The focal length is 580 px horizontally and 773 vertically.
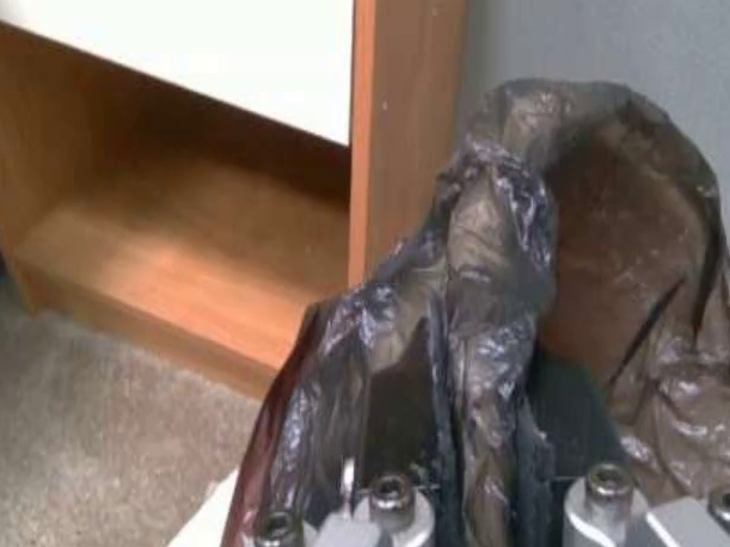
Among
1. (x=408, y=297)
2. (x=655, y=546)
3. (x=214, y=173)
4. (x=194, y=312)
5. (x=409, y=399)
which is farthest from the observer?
(x=214, y=173)

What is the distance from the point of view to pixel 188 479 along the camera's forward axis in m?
0.595

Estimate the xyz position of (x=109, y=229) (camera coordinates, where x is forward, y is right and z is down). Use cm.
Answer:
(68.8, -28.2, -3.5)

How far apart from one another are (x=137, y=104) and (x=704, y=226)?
29.20 inches

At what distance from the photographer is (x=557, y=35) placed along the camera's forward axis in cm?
64.1

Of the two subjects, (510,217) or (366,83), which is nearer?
(510,217)

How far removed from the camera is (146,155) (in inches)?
30.10

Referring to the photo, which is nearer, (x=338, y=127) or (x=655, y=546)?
(x=655, y=546)

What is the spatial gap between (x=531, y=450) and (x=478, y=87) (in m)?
0.643

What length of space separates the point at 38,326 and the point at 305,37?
48.3 cm

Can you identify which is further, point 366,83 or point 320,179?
point 320,179

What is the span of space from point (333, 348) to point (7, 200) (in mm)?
614

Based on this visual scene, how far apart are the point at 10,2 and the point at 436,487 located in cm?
45.9

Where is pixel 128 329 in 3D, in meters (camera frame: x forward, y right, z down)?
(0.657, -0.252, 0.046)

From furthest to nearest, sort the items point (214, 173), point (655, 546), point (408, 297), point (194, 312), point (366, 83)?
point (214, 173) → point (194, 312) → point (366, 83) → point (408, 297) → point (655, 546)

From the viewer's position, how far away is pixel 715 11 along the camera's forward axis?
56.4 centimetres

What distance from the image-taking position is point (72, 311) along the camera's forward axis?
68.4cm

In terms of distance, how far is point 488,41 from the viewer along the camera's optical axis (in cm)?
67.8

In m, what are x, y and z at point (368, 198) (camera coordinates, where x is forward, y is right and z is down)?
(0.420, 0.004, -0.039)

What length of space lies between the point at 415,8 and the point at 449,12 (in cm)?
13.4

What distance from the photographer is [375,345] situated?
0.455 ft

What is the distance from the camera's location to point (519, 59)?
26.50 inches

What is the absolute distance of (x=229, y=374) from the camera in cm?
64.4
